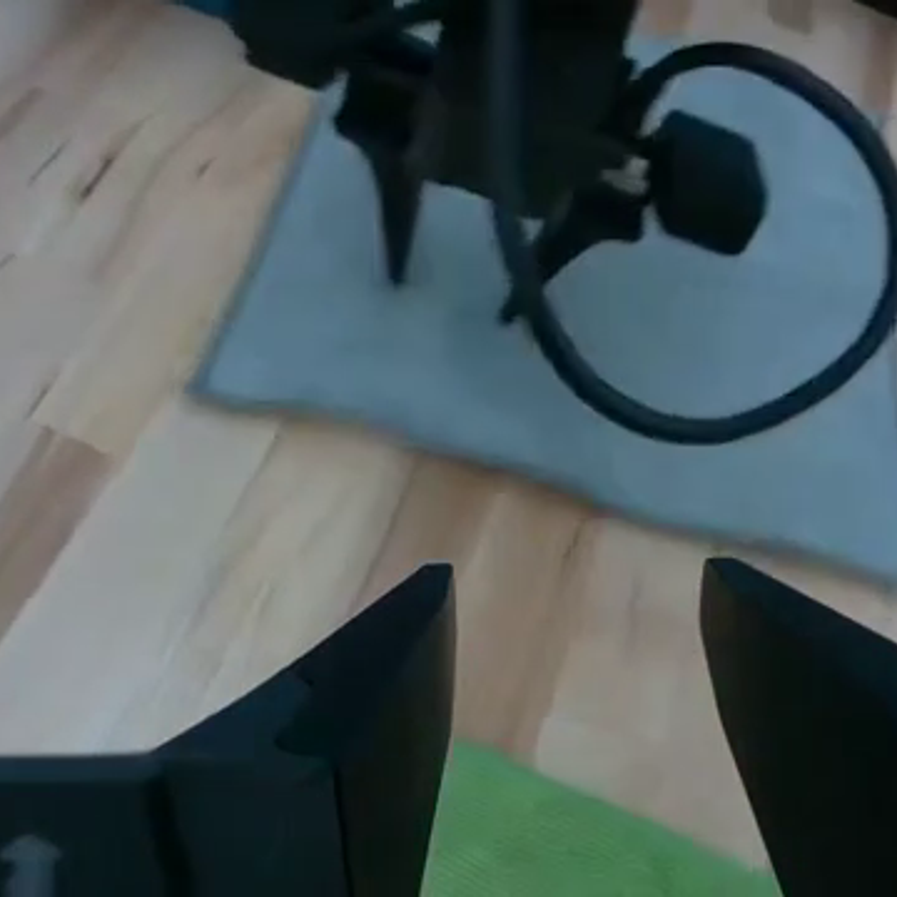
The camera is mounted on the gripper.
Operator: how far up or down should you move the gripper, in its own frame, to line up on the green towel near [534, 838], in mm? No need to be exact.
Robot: down by 148
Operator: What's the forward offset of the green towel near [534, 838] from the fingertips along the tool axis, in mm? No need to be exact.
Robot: 104
